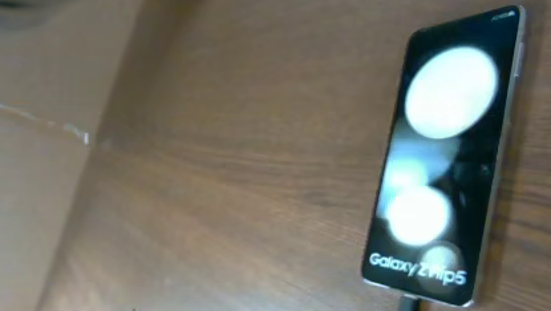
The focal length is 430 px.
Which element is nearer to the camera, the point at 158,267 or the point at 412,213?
the point at 412,213

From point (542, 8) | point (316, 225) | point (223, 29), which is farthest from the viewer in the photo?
point (223, 29)

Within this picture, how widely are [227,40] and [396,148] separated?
0.32m

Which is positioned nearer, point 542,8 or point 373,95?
point 542,8

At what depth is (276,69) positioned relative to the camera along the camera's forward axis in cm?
42.5

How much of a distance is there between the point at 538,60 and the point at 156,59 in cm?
60.3

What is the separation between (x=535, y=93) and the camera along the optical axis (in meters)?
0.23

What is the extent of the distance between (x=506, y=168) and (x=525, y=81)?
0.05 metres

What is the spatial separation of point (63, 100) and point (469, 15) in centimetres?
74.1

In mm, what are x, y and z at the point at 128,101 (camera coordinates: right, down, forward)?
(-261, -94, 763)

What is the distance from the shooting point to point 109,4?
844mm

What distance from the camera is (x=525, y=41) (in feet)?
0.79

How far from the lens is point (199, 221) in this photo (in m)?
0.44

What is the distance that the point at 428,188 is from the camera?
0.25 m

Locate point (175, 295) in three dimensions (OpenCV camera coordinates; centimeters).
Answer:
(-10.2, 14.3, 43.0)

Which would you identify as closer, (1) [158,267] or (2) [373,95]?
(2) [373,95]

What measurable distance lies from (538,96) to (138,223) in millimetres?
474

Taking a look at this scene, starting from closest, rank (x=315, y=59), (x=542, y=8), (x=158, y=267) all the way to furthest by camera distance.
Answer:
(x=542, y=8)
(x=315, y=59)
(x=158, y=267)

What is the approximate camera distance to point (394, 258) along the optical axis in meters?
0.25

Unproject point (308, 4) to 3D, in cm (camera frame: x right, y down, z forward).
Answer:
(3.2, -14.4, 42.2)

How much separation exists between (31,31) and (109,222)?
0.39m

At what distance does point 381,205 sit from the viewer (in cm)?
27.0

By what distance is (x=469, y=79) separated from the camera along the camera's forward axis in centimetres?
25.4
